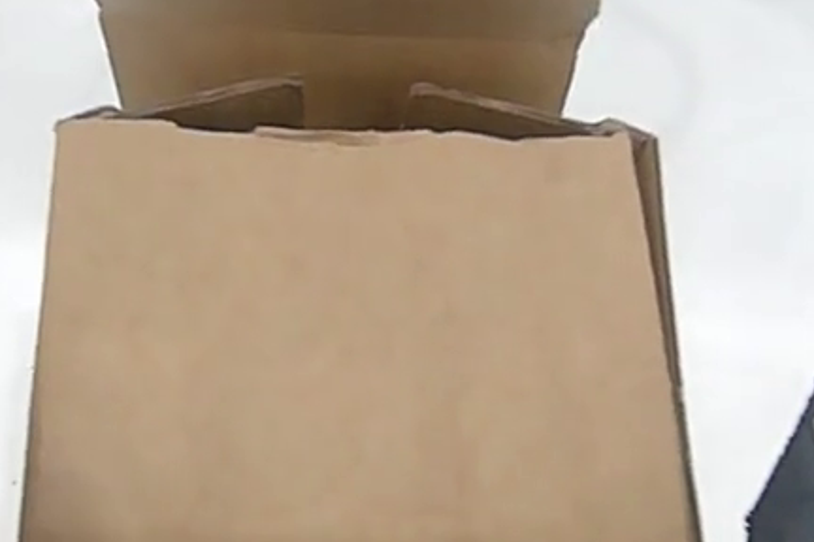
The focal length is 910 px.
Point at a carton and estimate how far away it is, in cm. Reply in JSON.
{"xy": [360, 452], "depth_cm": 11.0}
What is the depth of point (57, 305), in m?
0.114
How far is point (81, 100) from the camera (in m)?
0.233
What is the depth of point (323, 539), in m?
0.107
